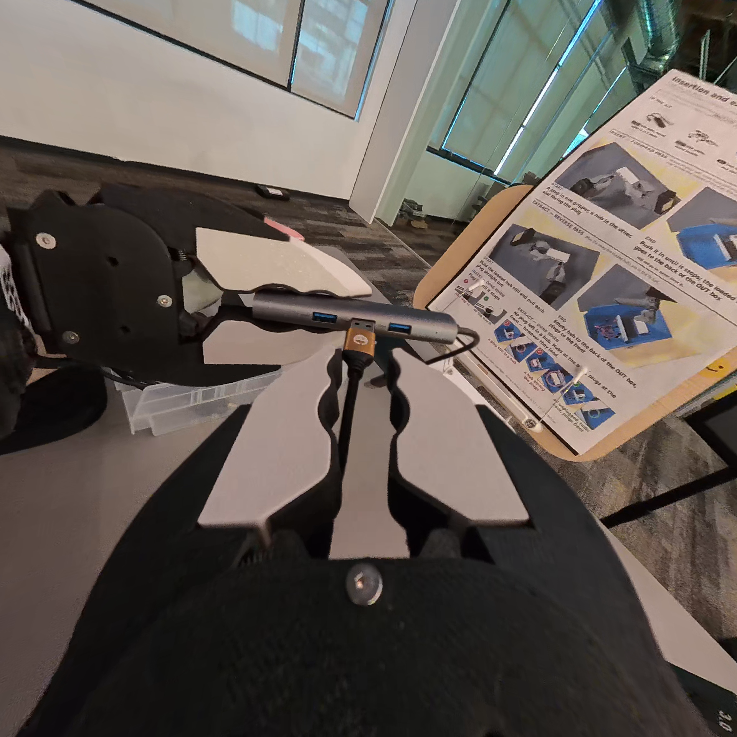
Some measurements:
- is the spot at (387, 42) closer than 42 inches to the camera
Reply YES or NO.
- NO
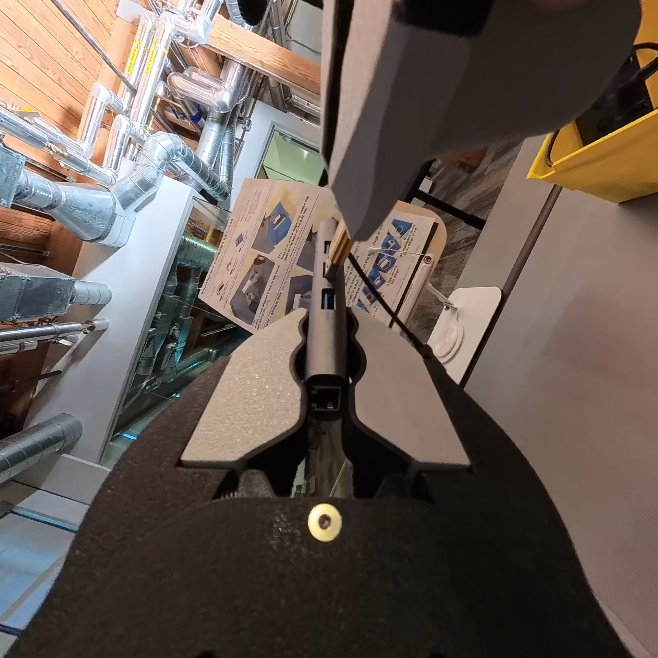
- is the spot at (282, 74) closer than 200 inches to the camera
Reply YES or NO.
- YES
